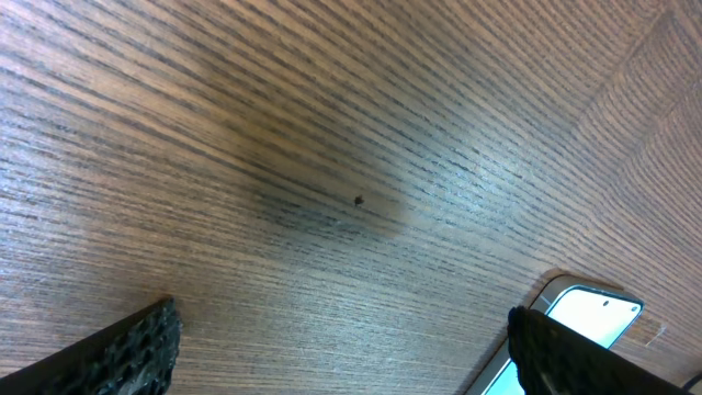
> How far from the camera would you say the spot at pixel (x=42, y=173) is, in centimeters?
7.3 cm
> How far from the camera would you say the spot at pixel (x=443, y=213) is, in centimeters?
11.5 cm
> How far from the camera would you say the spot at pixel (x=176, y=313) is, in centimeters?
9.5 cm
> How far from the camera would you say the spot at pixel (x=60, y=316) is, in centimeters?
8.7 cm
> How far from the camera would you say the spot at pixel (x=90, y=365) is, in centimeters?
6.5 cm
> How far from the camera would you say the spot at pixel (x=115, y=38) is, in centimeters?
6.7 cm
